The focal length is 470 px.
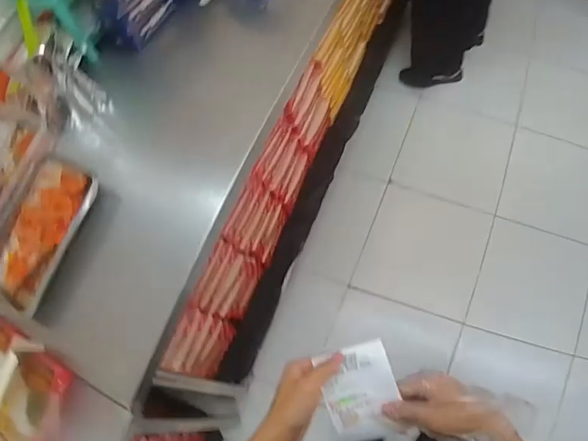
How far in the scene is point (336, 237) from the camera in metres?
1.573

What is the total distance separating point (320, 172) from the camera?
149.1 cm

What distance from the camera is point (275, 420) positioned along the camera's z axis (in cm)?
43.2

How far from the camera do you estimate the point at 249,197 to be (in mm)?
1163

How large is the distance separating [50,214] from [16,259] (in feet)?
0.368

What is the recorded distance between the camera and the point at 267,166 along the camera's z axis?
120.1cm

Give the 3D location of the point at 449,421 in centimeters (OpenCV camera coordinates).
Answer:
(15.1, 20.6, 42.9)

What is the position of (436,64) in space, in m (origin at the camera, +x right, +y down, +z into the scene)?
(0.547, -0.604, 1.708)

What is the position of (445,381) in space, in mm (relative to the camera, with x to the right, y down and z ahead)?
(156, 171, 460)

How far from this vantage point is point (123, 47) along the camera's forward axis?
95.2cm

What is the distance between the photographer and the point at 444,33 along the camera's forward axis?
5.521ft

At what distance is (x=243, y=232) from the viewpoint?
1.203m

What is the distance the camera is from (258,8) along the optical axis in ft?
3.303
